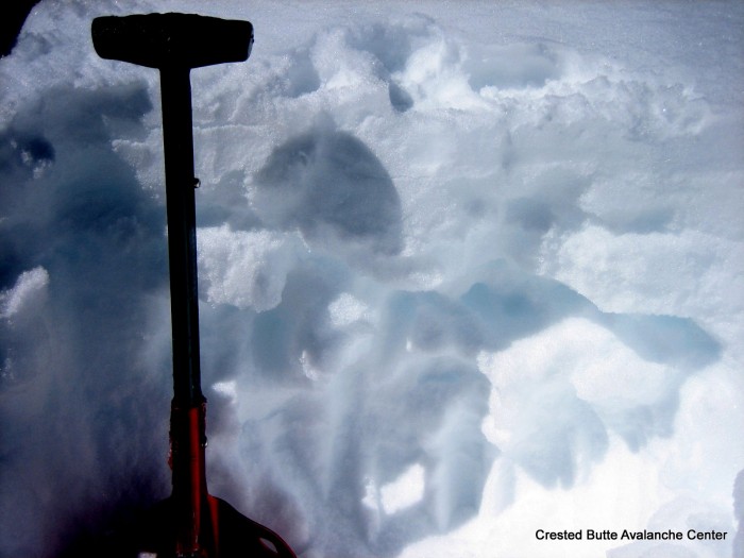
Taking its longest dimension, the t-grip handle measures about 12 centimetres.
